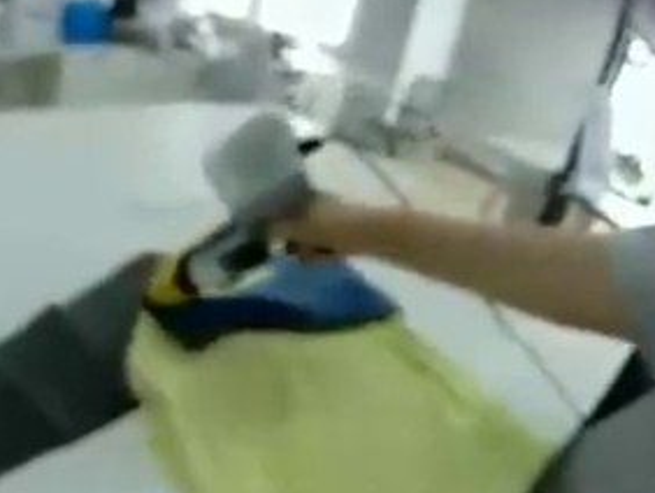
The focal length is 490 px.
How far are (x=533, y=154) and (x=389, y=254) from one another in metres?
2.623

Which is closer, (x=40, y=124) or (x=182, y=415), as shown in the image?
(x=182, y=415)

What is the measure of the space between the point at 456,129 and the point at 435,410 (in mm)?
5032

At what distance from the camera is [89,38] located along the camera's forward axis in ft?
7.289

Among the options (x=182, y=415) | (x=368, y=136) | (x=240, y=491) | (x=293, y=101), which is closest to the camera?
(x=240, y=491)

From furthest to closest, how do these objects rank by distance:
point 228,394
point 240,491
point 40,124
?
point 40,124 → point 228,394 → point 240,491

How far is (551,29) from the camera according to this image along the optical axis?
440.4 centimetres

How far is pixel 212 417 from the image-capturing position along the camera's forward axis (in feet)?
1.168

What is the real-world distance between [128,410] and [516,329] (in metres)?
0.521

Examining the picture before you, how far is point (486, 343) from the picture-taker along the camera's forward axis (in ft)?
1.943

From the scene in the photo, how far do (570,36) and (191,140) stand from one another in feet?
15.566

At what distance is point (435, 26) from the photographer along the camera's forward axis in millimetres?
4432

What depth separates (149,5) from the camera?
147.31 inches

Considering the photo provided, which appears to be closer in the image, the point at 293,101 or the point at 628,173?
the point at 293,101

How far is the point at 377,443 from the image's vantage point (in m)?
0.384

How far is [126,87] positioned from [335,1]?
333.4 centimetres

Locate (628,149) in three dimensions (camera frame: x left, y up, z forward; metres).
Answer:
(-2.550, 0.912, 3.599)

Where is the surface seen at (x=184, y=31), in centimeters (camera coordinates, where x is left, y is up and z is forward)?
(81.0, 132.6, 270.8)

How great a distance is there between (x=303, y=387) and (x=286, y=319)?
0.320ft

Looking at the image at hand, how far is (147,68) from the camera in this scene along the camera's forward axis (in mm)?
2414

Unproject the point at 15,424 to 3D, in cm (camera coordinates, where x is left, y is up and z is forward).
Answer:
(22.5, -12.2, 28.9)

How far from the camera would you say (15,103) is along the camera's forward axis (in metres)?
3.441
